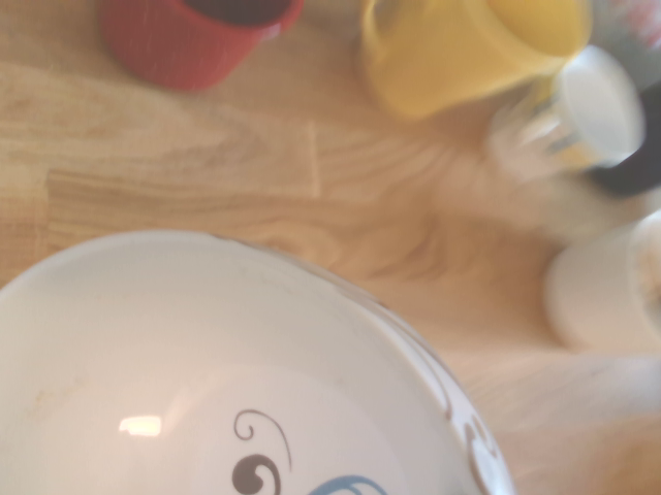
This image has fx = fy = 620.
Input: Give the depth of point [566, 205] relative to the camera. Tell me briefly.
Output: The camera sees point [566, 205] at a depth of 473 mm.
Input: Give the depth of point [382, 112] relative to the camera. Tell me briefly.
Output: The camera sees point [382, 112] at a depth of 407 mm.
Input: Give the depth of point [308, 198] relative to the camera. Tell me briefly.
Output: The camera sees point [308, 198] at a depth of 362 mm.
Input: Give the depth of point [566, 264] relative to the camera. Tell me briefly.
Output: The camera sees point [566, 264] at a depth of 425 mm.
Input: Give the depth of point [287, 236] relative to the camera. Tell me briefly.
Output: The camera sees point [287, 236] at a depth of 349 mm.
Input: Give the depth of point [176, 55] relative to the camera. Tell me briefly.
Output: The camera sees point [176, 55] at a depth of 300 mm.
